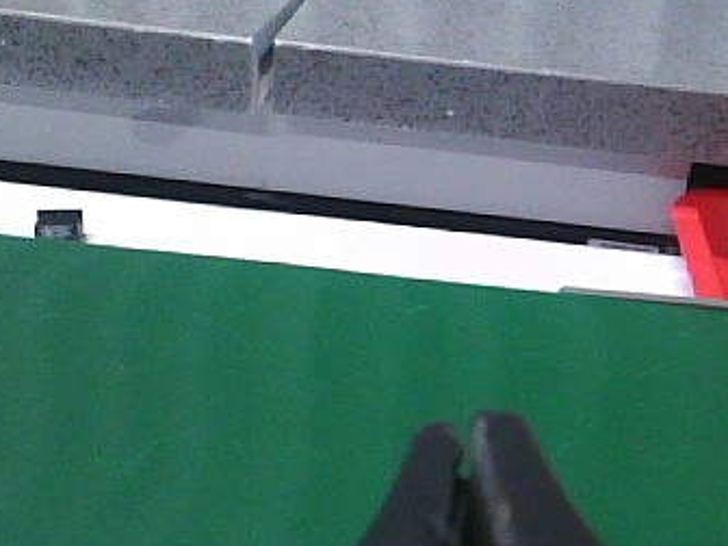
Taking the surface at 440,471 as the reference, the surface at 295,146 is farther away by 0.46 metres.
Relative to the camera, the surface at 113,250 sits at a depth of 0.39 metres.
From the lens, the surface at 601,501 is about 0.28 metres away.
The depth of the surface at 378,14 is 0.57 metres.
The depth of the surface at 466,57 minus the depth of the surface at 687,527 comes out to 0.24 metres.
